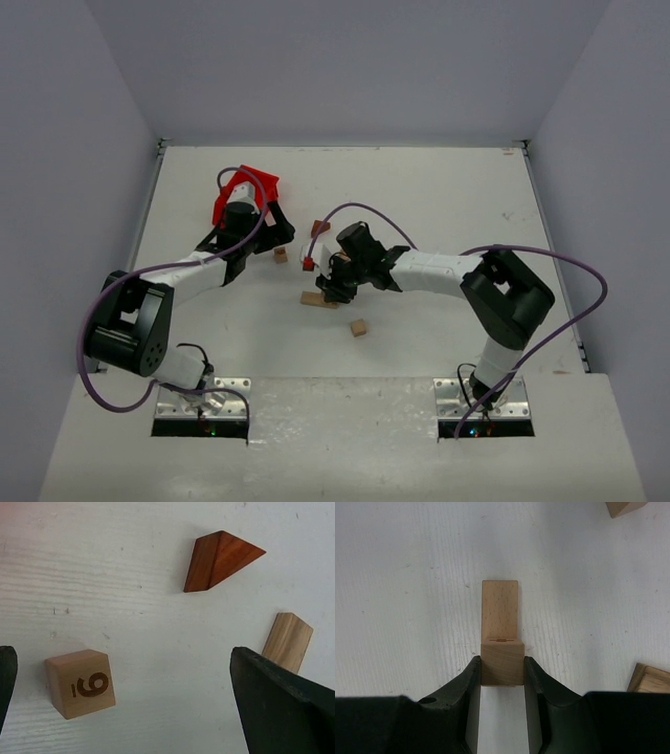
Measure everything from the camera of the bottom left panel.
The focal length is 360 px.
From the wrist camera, does the numbered cube at (x=80, y=684) show up left or right of the gripper?
=> left
Is the reddish-brown wedge at (x=217, y=561) located on the left relative to the gripper in this image?
=> no
On which side, left or right, of the fingers is the narrow tan block at (x=288, y=640)?
=> right
From the tips of the fingers, how far forward along the approach axis is the numbered cube at (x=80, y=684)? Report lengths in mm. Digits only.
=> 19
With 40 mm more along my pointing direction, would I still be short of the reddish-brown wedge at (x=217, y=561)?
=> yes
What distance along the pointing axis separates the jaws from the narrow tan block at (x=288, y=640)? Report lengths in mm. Digits only.
=> 90
